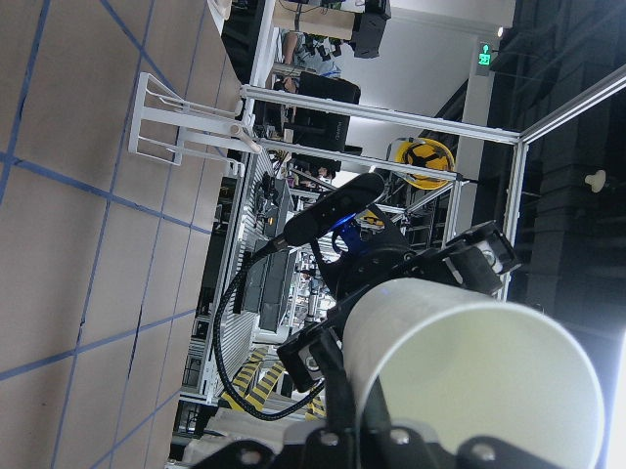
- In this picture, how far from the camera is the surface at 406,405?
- 8in
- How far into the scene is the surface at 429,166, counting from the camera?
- 77in
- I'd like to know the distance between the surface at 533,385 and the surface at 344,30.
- 83in
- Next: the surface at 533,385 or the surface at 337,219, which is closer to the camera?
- the surface at 533,385
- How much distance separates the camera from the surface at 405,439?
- 4in
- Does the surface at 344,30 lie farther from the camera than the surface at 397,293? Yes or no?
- yes
